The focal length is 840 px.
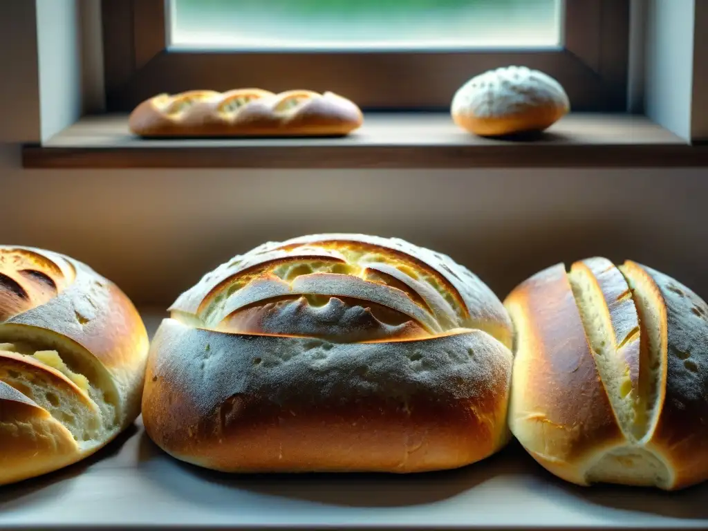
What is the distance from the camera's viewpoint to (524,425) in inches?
34.8

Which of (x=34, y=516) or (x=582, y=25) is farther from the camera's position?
(x=582, y=25)

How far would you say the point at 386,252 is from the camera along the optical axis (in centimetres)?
100

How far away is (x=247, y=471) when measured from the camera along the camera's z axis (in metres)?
0.86

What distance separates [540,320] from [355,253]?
0.23m

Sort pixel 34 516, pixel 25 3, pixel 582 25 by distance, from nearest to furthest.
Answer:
pixel 34 516 → pixel 25 3 → pixel 582 25

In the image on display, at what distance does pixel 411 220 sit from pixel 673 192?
390mm

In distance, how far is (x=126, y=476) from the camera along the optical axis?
86cm

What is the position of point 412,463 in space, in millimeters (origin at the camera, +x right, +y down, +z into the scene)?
(59, 199, 845)

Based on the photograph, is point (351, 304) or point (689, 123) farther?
point (689, 123)

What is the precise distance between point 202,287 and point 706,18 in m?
0.78

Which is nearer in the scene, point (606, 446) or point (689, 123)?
point (606, 446)

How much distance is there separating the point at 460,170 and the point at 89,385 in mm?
614

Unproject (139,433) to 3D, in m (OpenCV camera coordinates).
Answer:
(-0.25, 0.19, 0.96)

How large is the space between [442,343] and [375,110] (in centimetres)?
71

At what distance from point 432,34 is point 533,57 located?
180 mm

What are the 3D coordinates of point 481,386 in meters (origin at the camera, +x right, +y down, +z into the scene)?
(0.13, 0.13, 0.88)

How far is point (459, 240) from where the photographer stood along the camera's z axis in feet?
4.24

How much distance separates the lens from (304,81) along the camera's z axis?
57.4 inches

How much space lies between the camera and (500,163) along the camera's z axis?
1.15m

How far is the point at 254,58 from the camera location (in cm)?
146

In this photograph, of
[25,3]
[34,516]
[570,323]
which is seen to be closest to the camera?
[34,516]

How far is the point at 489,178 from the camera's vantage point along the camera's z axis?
1.25 metres
